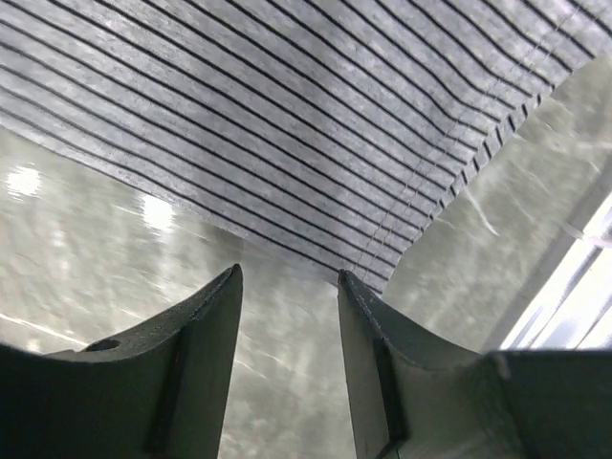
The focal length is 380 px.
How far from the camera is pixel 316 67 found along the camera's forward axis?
12.5cm

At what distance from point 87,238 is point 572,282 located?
0.222m

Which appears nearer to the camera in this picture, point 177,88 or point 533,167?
point 177,88

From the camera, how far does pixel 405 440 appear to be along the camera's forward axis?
0.061 metres

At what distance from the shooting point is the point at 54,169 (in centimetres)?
13.2

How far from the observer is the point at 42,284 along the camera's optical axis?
0.501ft

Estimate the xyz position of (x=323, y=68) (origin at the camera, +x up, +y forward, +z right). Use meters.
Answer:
(0.055, 0.125, 0.006)

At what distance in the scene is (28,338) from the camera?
165 mm

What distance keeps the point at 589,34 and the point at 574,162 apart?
0.048 metres

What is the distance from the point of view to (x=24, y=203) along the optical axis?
0.136m

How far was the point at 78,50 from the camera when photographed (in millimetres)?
116

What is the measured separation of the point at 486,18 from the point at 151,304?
0.169 meters

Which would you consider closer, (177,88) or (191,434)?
(191,434)

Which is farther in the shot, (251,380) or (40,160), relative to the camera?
(251,380)

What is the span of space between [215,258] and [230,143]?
0.049 meters

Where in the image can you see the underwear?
(286, 116)

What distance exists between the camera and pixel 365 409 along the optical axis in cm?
8.4

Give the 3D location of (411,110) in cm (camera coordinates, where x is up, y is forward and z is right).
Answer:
(4.4, 13.5, 3.9)
